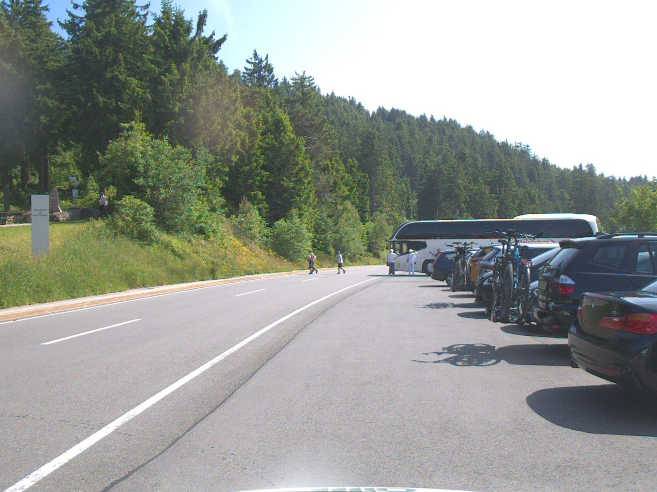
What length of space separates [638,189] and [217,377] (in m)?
28.1

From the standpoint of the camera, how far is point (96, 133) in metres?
53.2

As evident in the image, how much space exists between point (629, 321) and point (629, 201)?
2662 cm

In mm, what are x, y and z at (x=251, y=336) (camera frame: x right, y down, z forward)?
(-1331, 1505, 11519)

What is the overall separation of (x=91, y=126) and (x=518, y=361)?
5010cm

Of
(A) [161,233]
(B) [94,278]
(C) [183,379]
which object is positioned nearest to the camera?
(C) [183,379]

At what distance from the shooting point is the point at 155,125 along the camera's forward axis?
4993cm

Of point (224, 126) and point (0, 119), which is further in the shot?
point (224, 126)

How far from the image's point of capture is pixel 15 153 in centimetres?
5288

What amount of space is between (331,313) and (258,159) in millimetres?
53837

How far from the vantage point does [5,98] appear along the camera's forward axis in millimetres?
52443

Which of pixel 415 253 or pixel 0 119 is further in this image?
pixel 0 119

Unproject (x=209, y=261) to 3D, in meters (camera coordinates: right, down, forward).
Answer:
(-7.66, 0.94, 42.54)

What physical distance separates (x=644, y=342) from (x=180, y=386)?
4716mm

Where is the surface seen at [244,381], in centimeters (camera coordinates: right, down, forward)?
(-98, 149, 768)

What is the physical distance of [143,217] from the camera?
3532cm

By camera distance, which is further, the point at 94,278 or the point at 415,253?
the point at 415,253

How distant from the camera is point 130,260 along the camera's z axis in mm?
31151

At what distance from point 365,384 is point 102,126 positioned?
52.0 m

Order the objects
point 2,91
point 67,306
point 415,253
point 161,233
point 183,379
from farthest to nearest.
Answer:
point 2,91, point 415,253, point 161,233, point 67,306, point 183,379

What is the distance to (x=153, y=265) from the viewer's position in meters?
33.6

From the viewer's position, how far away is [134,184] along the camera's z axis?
4140cm

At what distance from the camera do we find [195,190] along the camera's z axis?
158 feet
